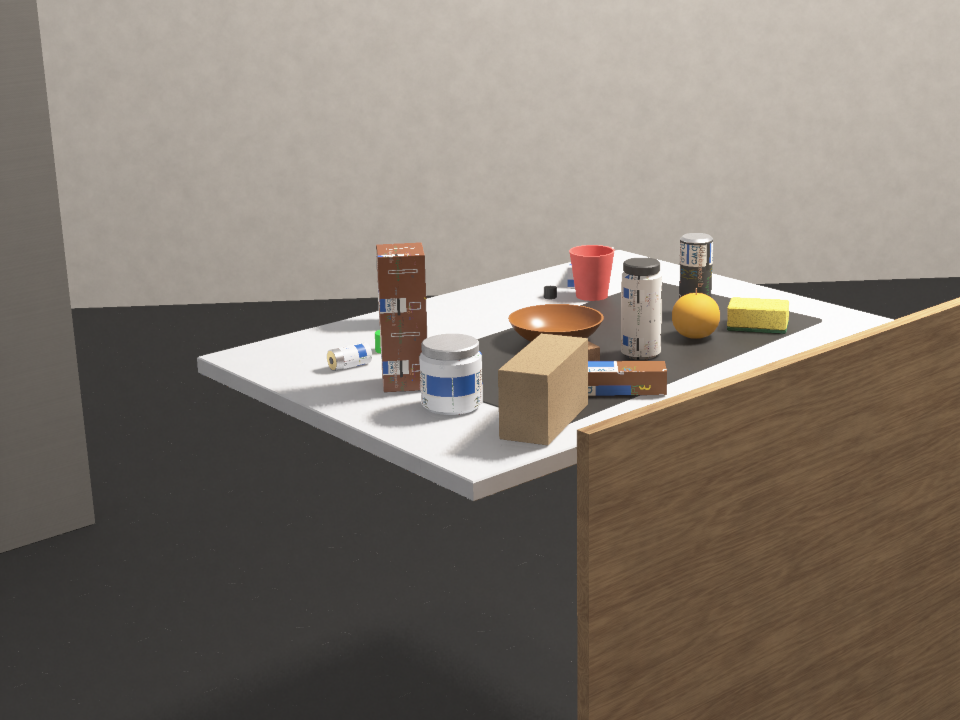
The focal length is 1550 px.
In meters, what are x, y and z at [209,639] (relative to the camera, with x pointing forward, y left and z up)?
(3.499, 0.610, -0.631)

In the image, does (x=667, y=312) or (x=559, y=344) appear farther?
(x=667, y=312)

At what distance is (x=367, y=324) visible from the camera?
2.56 m

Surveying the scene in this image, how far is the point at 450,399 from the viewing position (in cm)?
213.0

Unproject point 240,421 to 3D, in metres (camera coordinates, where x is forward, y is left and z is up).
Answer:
(4.802, 0.742, -0.190)

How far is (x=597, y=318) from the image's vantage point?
2.45 metres

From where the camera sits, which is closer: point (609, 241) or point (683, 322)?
point (683, 322)

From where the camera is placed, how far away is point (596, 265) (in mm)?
2618

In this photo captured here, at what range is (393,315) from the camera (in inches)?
86.62

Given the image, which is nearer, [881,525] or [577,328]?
[881,525]

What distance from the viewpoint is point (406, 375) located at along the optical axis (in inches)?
87.82

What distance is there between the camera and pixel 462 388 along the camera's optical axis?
6.982ft

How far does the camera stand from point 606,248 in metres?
2.67

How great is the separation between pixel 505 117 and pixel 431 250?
1.927ft

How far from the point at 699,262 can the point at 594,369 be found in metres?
0.39

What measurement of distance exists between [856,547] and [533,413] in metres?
0.49

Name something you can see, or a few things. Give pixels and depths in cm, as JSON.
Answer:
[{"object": "box", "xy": [401, 313], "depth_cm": 220.0}, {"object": "can", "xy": [695, 264], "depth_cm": 250.1}]

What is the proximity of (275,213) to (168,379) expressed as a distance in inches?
39.42
